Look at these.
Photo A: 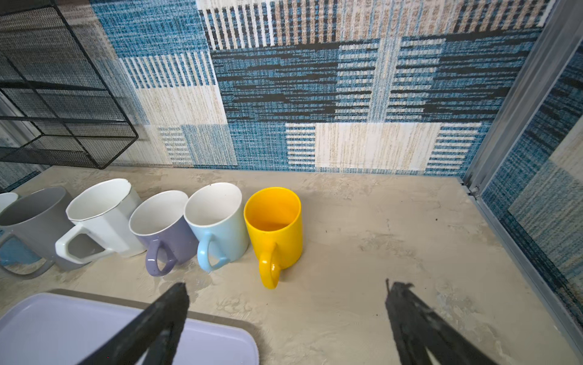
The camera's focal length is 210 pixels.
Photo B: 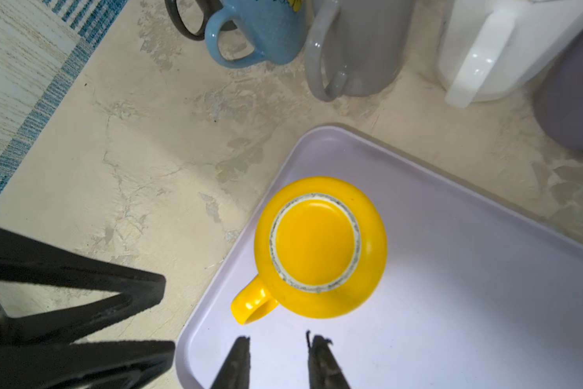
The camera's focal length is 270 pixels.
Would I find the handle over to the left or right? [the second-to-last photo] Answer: left
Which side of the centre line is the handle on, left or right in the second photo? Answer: right
